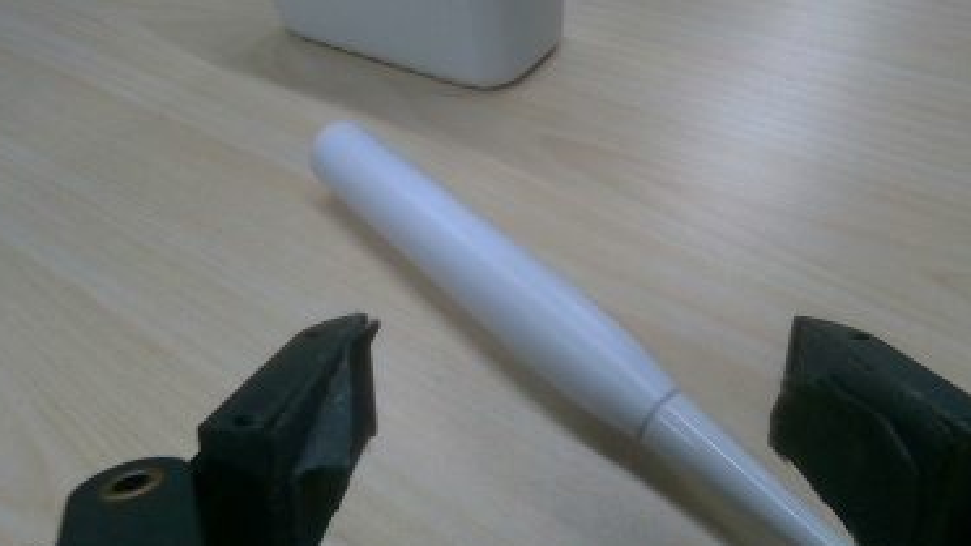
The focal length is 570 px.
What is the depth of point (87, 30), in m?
0.30
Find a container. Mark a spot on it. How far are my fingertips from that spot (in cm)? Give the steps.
Where the fingertips would meet: at (568, 341), depth ≈ 11.2 cm
Container: at (429, 30), depth ≈ 23.6 cm
Forward = object depth − fingertip depth = 23.6 − 11.2 = 12.4 cm
Right of the fingertips ≈ -4.8 cm
Down from the fingertips ≈ -12.3 cm
Total distance = √(forward² + right² + down²) = √(12.4² + (-4.8)² + (-12.3)²) = 18.1 cm
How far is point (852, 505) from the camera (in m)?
0.08
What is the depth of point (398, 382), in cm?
16.3
